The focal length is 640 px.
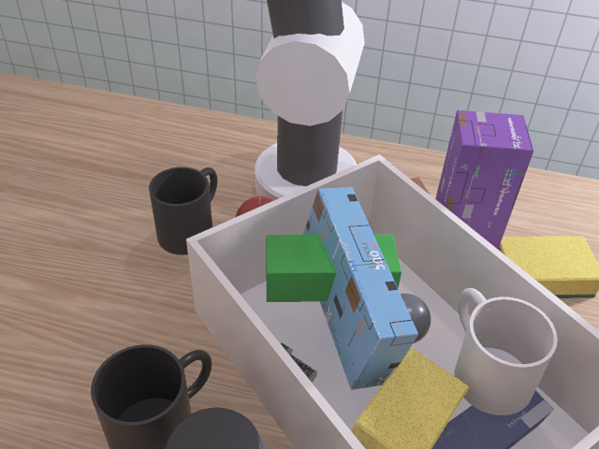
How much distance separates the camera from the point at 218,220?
854 mm

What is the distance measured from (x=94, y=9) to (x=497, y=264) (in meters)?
0.891

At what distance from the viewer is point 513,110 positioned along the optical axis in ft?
3.614

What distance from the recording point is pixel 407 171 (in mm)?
940

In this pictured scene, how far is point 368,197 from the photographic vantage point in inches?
31.47

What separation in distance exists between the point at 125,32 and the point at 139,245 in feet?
1.814

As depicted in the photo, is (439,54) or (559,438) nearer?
(559,438)

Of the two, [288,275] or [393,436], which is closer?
[393,436]

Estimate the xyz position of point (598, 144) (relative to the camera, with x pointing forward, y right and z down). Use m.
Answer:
(1.104, 0.513, -0.137)

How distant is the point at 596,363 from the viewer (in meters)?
0.600

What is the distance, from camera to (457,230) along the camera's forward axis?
69.4 centimetres

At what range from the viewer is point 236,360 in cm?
68.0

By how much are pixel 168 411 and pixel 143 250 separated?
11.89 inches

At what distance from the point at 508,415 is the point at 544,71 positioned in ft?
2.094

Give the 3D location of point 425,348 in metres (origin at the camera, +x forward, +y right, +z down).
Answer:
(0.714, 0.140, 0.138)

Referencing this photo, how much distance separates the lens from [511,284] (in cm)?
65.5

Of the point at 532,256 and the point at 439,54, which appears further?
the point at 439,54
